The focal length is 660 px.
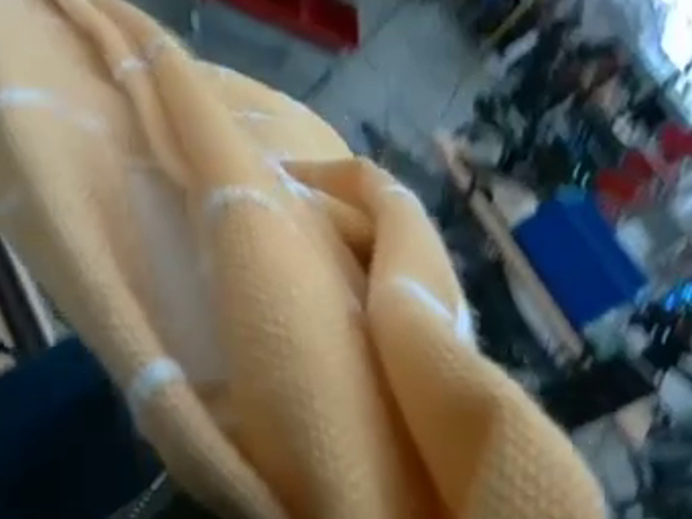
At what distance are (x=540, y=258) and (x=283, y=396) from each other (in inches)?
99.36

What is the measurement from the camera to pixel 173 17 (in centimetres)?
317.6

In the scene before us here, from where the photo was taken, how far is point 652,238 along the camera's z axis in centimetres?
348.4

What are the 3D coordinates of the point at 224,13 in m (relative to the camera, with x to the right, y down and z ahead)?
(-0.607, -1.209, 3.237)

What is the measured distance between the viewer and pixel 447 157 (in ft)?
8.36

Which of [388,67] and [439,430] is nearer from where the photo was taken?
[439,430]

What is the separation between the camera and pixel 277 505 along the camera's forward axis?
0.06 meters

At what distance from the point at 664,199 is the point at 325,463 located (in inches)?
148.62

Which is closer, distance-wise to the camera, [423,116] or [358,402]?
[358,402]

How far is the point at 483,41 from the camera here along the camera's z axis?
13.895 feet

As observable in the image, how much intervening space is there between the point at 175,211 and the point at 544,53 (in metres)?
4.25

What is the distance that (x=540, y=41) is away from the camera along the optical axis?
402.4 centimetres

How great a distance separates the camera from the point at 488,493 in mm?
64

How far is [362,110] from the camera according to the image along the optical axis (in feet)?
14.64

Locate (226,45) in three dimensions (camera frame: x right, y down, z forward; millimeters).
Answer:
(-650, -1144, 3525)

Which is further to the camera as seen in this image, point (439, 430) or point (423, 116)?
point (423, 116)

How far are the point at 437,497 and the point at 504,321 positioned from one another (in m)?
2.83

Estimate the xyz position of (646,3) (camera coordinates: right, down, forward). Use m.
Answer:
(1.573, -1.353, 3.696)

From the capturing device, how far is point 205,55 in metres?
3.33

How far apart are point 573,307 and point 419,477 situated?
254.3 centimetres
